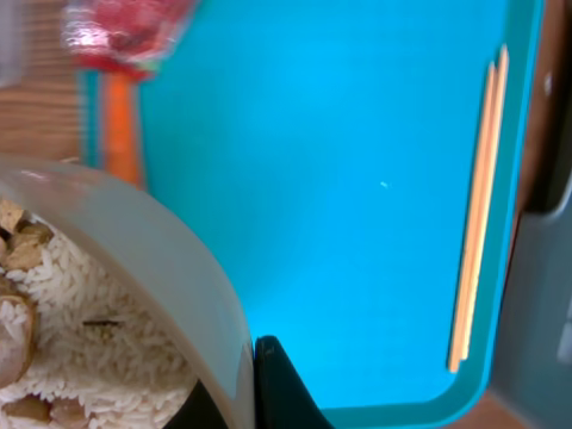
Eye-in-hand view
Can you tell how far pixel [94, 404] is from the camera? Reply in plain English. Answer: Looks like 113 mm.
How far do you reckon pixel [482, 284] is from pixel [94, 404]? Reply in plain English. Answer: Around 298 mm.
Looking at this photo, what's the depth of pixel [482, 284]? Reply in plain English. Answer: I'd estimate 321 mm.
